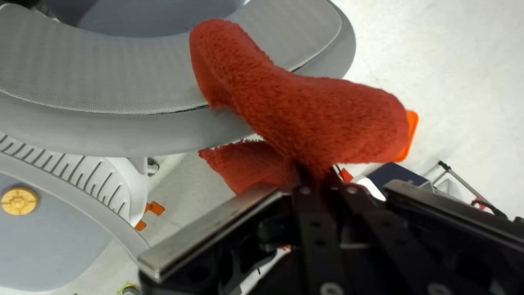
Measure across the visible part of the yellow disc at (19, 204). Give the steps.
Real size ~ 7.4 cm
Opposite edges: (19, 187), (19, 215)
Apparent size = 215 - 187 = 28 px
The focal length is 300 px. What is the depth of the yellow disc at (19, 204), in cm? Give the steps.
Distance from the camera = focal length * real size / apparent size = 300 * 7.4 / 28 = 79.3 cm
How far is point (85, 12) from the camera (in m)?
0.641
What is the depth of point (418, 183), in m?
1.435
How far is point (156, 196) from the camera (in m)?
1.324
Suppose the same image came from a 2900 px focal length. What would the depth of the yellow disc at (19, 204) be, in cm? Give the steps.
Distance from the camera = focal length * real size / apparent size = 2900 * 7.4 / 28 = 766.4 cm
